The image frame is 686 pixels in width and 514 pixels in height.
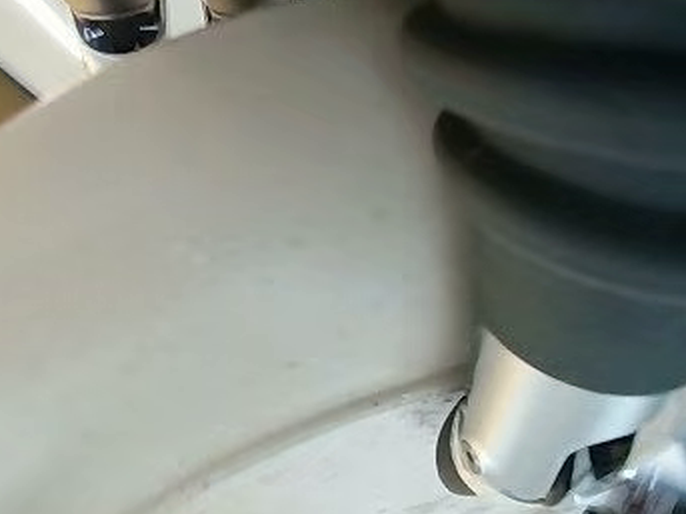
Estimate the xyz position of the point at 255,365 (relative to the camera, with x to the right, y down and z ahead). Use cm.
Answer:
(-1.2, 1.5, 8.4)

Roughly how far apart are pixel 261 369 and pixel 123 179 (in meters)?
0.03

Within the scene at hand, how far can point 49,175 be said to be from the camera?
0.258ft

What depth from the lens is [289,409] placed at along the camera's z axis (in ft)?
0.29

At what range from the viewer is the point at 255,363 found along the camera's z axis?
0.08 meters

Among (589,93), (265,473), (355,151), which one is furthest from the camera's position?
(265,473)

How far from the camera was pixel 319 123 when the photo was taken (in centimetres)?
7.5

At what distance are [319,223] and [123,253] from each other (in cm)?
2.5

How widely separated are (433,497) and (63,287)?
11.7cm

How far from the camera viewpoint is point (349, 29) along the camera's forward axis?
0.247 ft

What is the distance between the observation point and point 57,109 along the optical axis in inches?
3.15

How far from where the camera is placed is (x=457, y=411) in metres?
0.11

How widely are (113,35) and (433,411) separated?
0.09 m

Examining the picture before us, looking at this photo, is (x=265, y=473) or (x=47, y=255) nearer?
(x=47, y=255)

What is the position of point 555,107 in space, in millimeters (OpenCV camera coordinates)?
(18, -12, 55)

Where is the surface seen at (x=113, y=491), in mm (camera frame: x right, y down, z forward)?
(-36, 36, 93)

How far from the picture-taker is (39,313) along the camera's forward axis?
0.08m

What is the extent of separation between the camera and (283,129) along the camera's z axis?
0.07 meters

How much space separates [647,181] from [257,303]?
0.148 ft

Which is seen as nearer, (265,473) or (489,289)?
(489,289)

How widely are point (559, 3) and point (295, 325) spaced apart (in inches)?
1.87

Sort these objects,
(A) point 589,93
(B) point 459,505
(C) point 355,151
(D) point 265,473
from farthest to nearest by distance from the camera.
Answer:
(B) point 459,505
(D) point 265,473
(C) point 355,151
(A) point 589,93

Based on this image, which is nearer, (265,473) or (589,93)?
(589,93)
